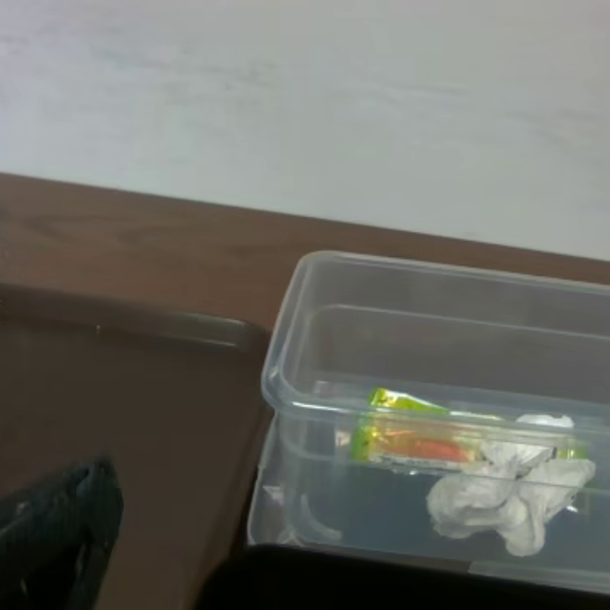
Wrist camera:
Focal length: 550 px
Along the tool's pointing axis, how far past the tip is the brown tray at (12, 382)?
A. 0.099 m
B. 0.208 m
B. 0.208 m
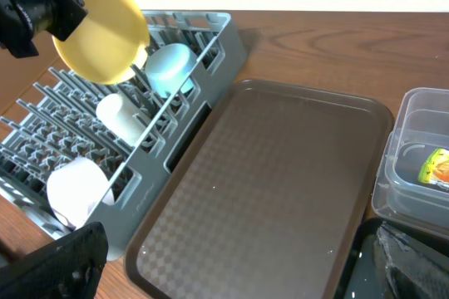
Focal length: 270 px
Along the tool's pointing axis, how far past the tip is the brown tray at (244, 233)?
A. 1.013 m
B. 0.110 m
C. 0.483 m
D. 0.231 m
D. 0.231 m
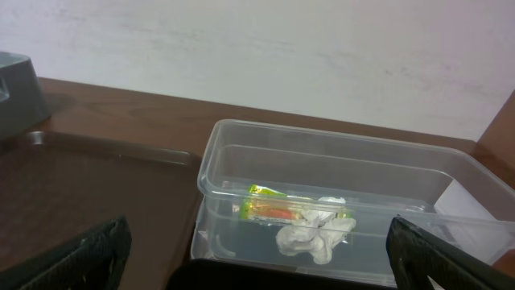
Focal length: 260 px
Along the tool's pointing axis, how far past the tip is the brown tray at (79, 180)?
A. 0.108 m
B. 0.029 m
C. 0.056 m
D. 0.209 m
D. 0.209 m
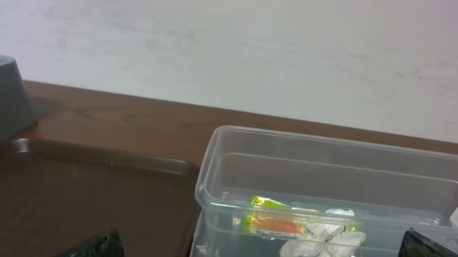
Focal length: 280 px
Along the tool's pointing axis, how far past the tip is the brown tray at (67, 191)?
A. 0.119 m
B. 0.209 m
B. 0.209 m
